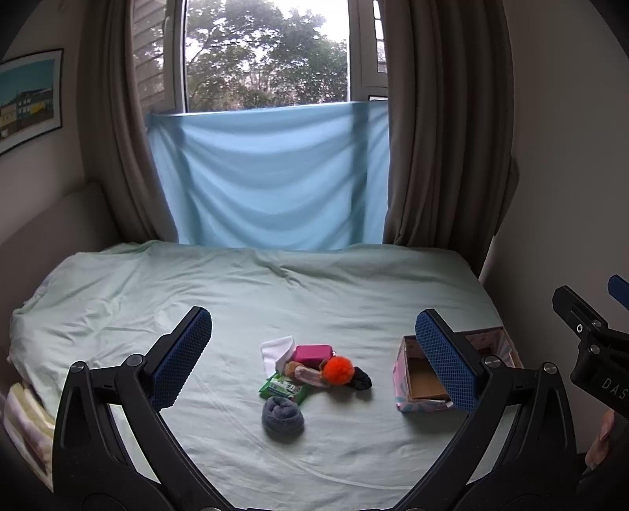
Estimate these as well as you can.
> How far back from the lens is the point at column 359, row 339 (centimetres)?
around 61.4 cm
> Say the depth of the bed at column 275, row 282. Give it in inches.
around 32.8 in
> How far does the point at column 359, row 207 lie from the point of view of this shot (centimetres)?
around 111.2 cm
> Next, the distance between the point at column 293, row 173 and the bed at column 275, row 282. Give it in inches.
around 20.2 in
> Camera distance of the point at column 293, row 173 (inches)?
around 41.4 in
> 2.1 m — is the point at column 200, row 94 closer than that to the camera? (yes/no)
yes
